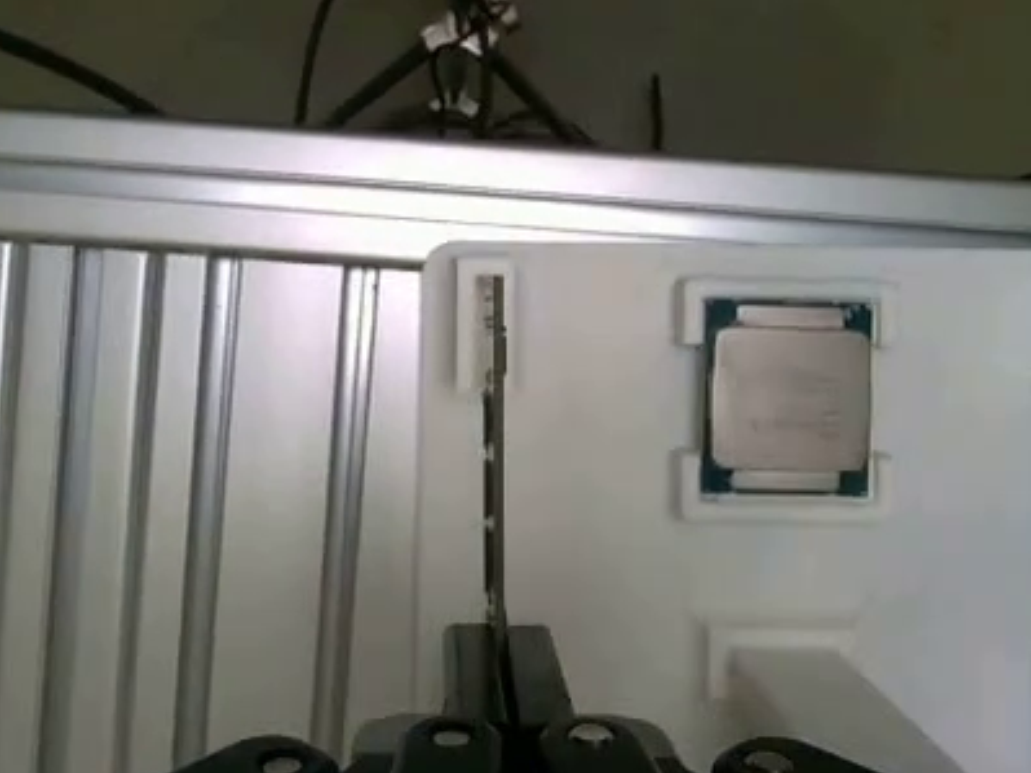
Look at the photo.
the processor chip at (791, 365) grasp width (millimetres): 43
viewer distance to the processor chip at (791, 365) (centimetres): 27.0
